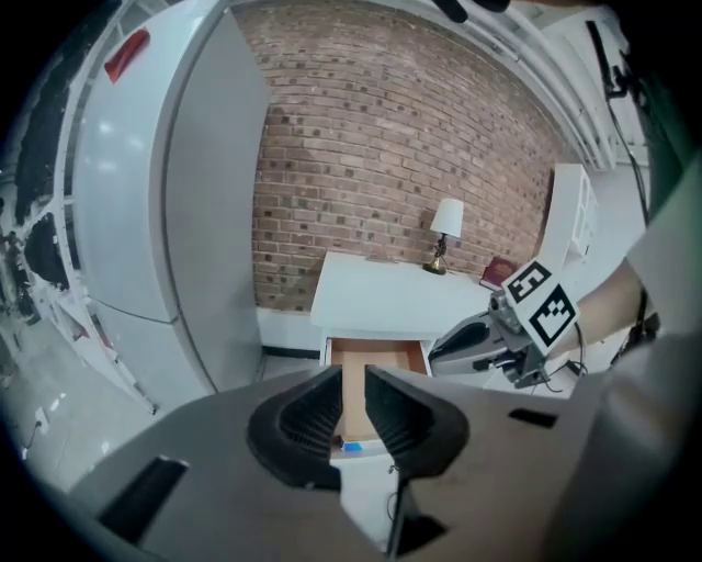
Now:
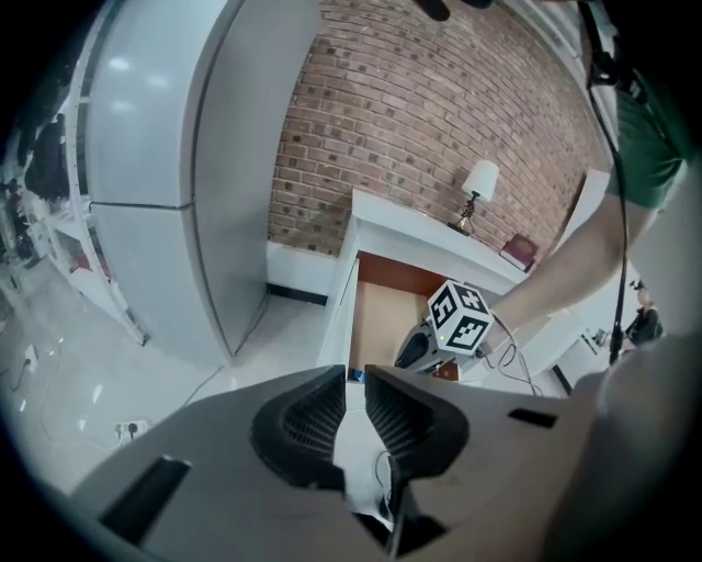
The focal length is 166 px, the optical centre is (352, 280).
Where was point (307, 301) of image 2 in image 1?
[303, 357]
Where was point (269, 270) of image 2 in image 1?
[262, 334]
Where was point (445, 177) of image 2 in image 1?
[413, 222]
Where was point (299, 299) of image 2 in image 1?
[295, 356]
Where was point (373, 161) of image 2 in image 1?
[341, 223]
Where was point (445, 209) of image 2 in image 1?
[419, 251]
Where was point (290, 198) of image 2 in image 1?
[271, 267]
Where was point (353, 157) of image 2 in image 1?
[322, 223]
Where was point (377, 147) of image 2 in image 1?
[343, 209]
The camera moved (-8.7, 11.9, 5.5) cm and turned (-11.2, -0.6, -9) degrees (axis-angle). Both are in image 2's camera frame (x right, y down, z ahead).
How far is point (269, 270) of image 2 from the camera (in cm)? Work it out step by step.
In image 1: (262, 334)
Lens distortion: too large to triangulate
Depth by eye: about 97.2 cm
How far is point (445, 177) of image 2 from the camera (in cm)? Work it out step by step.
In image 1: (413, 222)
Lens distortion: too large to triangulate
Depth by eye: about 71.6 cm
